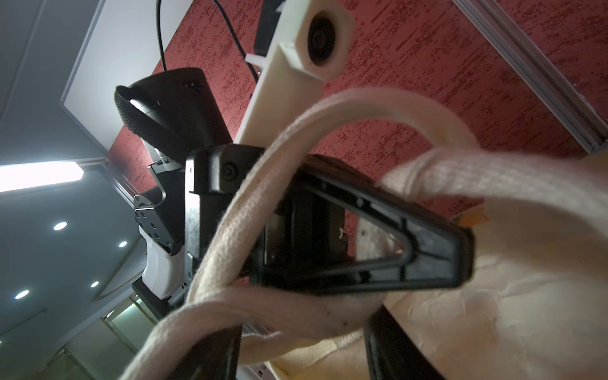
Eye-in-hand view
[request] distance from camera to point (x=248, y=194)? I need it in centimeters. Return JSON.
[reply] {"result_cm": 7.8}
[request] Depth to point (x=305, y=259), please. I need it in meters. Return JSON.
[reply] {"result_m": 0.100}
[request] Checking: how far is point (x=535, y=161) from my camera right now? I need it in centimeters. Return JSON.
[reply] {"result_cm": 6.1}
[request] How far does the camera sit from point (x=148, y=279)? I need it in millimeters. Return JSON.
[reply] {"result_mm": 254}
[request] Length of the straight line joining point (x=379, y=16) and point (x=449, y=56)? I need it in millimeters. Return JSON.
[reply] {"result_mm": 189}
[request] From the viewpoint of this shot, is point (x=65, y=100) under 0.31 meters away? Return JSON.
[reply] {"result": false}
